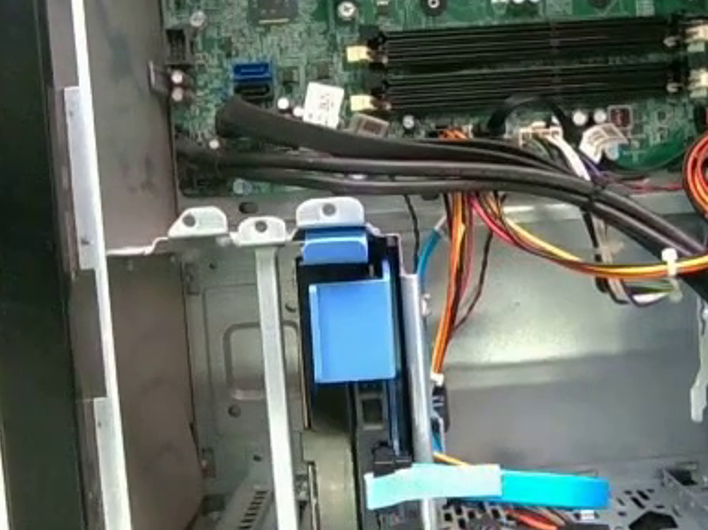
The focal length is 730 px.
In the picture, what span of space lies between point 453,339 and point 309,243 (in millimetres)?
179

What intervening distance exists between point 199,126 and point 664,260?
0.205 m

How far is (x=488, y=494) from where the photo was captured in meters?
0.181

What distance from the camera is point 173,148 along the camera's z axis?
0.332m

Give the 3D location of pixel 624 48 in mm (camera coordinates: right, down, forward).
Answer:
(122, -97, 319)

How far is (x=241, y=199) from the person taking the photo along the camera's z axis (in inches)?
13.29

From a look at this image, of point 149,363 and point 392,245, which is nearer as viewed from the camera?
point 392,245

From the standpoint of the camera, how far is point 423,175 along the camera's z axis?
260mm

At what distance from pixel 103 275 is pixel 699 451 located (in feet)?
0.974

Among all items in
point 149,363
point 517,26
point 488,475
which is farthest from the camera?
point 517,26

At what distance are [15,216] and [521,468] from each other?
26.3cm

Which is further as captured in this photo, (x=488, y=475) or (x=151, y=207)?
(x=151, y=207)

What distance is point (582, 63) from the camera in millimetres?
320

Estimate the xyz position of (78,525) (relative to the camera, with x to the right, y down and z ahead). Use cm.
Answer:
(-6.6, 6.3, 17.9)

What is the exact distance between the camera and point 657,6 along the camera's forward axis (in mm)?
319

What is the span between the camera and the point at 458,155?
26.3 cm

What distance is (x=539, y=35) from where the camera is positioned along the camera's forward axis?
31.8 cm
